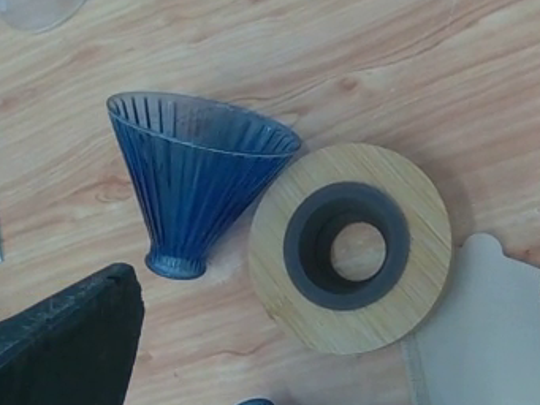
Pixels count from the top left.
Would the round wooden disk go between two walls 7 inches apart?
yes

